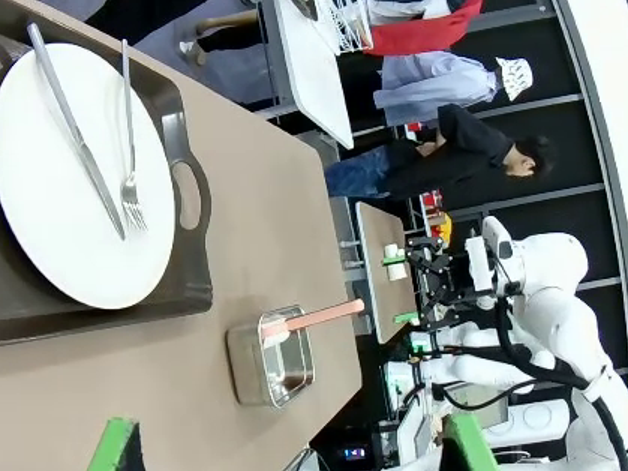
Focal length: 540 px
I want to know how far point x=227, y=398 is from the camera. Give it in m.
0.666m

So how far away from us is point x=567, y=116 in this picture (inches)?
143.9in

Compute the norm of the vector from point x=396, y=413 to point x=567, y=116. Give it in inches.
106.0in

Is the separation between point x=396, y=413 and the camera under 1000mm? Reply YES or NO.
NO

